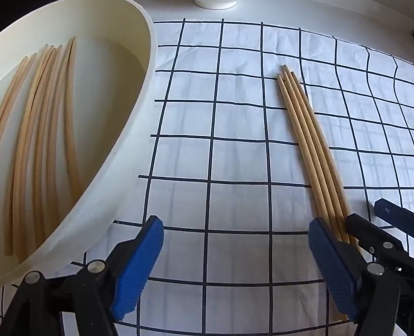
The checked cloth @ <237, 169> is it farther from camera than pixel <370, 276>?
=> Yes.
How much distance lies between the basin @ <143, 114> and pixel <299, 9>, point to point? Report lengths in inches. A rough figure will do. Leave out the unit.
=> 14
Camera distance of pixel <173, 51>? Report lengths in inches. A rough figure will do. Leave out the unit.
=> 10
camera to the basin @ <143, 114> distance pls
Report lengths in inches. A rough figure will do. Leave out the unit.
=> 5
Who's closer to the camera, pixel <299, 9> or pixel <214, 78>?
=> pixel <214, 78>
